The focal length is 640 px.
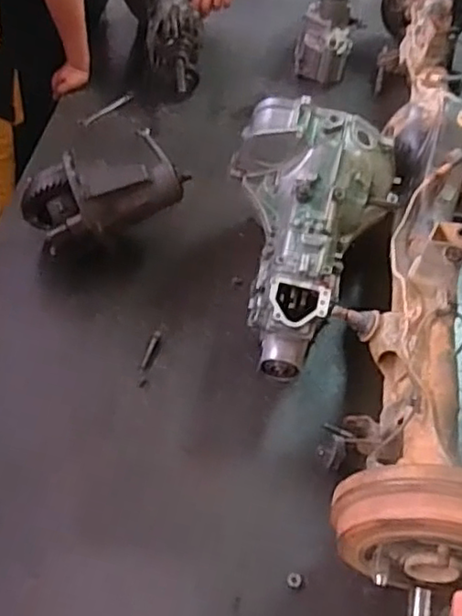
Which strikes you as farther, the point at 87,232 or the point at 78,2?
the point at 78,2

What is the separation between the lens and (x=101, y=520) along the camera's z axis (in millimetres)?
895

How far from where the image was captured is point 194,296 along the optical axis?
120.0 centimetres

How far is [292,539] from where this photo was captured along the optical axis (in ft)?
2.961

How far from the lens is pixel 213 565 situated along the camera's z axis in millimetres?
871

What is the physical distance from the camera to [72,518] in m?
0.891

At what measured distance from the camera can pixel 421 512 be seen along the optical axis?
0.700 m

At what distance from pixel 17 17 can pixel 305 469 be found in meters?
1.365

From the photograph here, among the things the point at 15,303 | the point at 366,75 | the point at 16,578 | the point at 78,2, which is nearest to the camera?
the point at 16,578

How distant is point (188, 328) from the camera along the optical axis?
3.775ft

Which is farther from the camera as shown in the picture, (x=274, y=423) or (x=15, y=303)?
(x=15, y=303)

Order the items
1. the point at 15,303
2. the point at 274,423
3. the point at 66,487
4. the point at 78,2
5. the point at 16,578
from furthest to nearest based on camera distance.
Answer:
the point at 78,2 → the point at 15,303 → the point at 274,423 → the point at 66,487 → the point at 16,578

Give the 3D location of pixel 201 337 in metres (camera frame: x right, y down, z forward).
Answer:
(-0.053, 0.053, 1.139)

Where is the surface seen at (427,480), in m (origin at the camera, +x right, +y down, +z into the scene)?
(0.212, 0.186, 0.699)

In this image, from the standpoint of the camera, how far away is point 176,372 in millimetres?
1081

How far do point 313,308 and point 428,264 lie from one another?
0.610 ft

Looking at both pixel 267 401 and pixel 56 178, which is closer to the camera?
pixel 267 401

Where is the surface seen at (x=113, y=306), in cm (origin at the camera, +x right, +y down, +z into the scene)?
(-21.3, -0.2, 115.4)

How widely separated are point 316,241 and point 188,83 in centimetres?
79.0

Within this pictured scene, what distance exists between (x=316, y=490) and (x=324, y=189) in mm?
484

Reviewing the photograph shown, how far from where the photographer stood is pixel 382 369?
95.4cm

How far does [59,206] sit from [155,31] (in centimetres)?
64.1

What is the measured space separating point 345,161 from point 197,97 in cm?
68.2
